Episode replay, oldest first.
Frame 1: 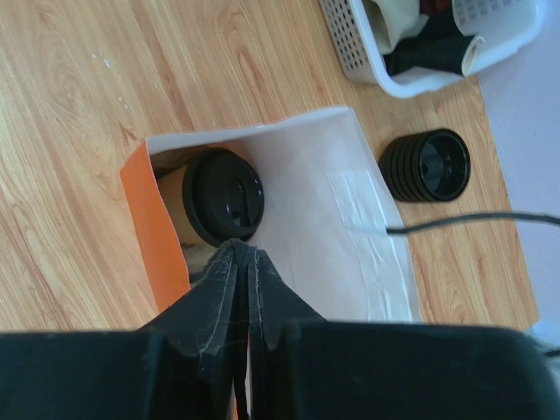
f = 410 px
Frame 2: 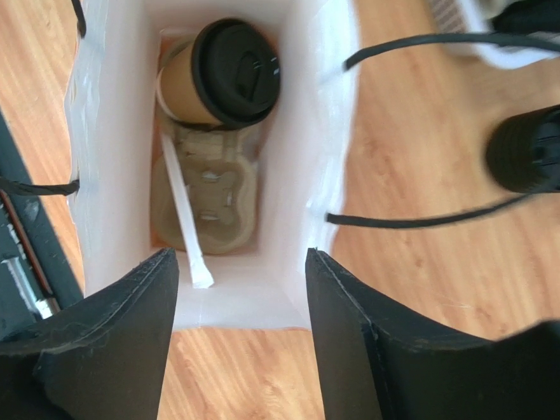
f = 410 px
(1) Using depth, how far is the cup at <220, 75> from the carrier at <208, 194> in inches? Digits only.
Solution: 5.7
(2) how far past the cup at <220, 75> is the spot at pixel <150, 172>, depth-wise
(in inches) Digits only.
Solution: 2.9
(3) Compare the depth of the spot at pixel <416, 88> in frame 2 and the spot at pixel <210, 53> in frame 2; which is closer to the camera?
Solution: spot at pixel <210, 53> in frame 2
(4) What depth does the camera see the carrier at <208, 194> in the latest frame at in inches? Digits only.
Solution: 16.9
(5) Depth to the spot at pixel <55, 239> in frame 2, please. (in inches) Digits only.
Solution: 16.8
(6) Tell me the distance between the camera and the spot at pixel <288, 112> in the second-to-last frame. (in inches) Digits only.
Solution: 19.7
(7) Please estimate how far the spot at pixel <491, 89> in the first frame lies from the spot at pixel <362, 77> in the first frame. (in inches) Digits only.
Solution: 9.8
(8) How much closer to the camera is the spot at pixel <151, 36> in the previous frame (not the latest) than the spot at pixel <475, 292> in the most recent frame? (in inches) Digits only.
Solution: 3.6
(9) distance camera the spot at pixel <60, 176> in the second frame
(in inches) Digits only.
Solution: 16.5
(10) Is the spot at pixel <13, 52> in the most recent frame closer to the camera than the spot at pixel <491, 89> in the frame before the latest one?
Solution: yes
